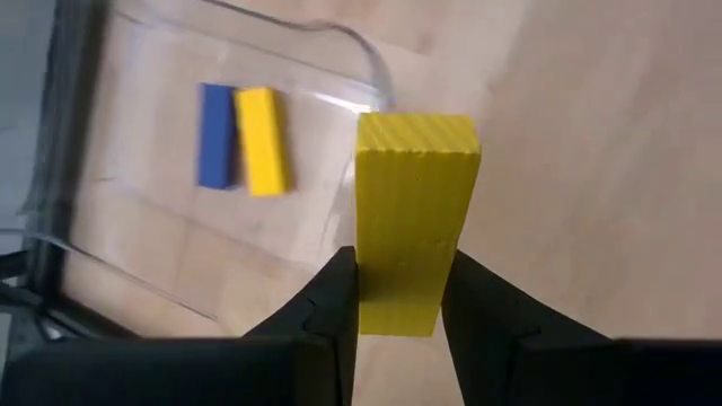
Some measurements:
The breadth of the blue bar near (x=217, y=134) is about 2.8 centimetres.
The real-world width of the yellow bar near (x=416, y=220) is close to 2.3 centimetres.
The blue bar near (x=217, y=134) appears at a camera distance of 26.0 centimetres.
Judging from the image, the blue bar near (x=217, y=134) is about 7.4 centimetres long.
